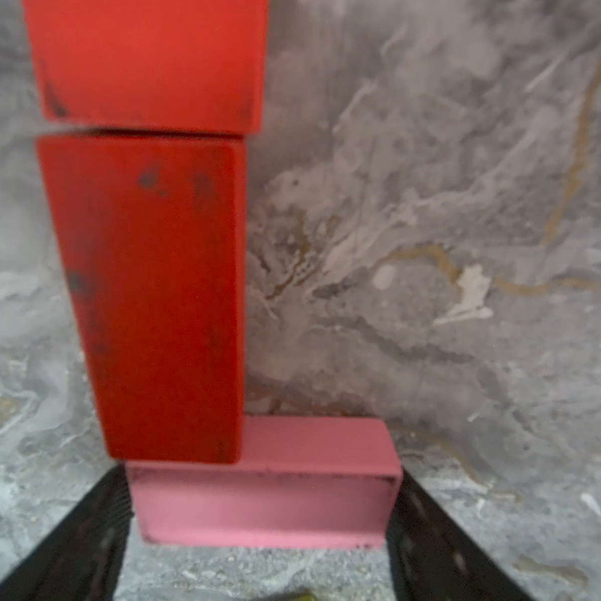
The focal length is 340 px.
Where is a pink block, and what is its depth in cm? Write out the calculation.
Location: (308, 491)
Edge pixels: (128, 479), (400, 483)
Size in the image = sqrt((400 - 128)^2 + (483 - 479)^2) = 272 px
Real size: about 6.0 cm
Distance from the camera = focal length * real size / size in the image = 340 * 6.0 / 272 = 7.5 cm
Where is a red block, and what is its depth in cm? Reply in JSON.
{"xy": [147, 197], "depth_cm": 4.9}
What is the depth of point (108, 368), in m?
0.062
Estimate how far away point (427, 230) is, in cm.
6.5
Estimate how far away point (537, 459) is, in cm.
9.2
